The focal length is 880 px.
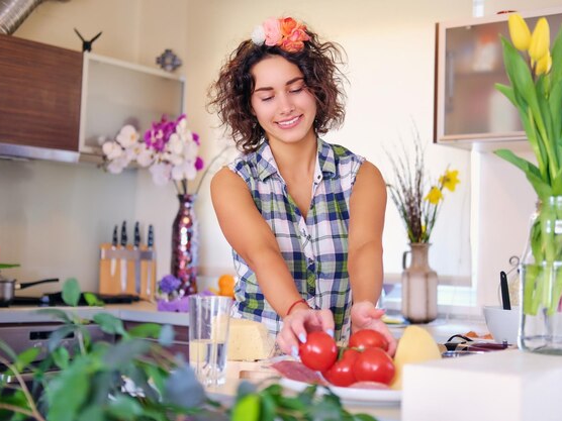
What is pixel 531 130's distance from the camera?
3.98ft

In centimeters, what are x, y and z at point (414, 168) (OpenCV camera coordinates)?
(59, -19, 386)

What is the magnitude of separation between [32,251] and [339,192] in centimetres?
239

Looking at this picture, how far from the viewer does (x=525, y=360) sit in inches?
41.4

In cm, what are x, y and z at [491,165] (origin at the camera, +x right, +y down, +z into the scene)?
(88, -19, 366)

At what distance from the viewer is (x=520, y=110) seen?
4.04ft

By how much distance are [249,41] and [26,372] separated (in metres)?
1.71

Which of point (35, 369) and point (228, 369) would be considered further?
point (228, 369)

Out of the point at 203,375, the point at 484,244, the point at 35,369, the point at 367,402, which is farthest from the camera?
the point at 484,244

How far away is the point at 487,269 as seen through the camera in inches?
144

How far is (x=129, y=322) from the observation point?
12.2 ft

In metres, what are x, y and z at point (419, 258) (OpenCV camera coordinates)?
(0.56, 0.20, 3.55)

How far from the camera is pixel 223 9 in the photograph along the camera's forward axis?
15.0 ft

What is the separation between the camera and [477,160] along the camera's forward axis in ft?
12.1

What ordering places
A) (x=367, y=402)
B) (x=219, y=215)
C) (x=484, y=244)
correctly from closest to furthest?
1. (x=367, y=402)
2. (x=219, y=215)
3. (x=484, y=244)

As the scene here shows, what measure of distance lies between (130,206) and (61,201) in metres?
0.45

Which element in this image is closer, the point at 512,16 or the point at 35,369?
the point at 35,369

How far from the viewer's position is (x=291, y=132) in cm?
208

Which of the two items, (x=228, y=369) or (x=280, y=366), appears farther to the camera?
(x=228, y=369)

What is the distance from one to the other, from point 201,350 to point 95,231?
3214 mm

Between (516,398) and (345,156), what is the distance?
1.36 meters

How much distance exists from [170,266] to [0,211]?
941mm

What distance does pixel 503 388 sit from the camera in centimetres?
91
